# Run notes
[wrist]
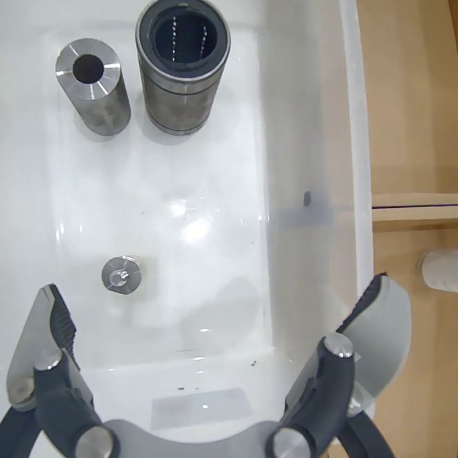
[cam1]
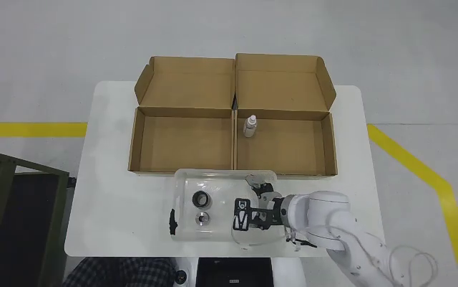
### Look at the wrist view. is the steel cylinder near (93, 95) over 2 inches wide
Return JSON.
{"answer": false}

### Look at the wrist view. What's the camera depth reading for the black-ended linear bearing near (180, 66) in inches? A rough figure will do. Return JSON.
{"answer_in": 5}

